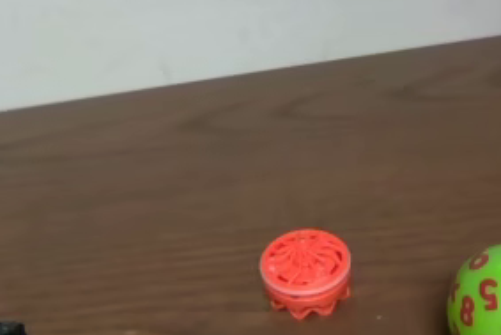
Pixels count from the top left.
the orange disc at <303, 263> aperture needed: 0.05 meters
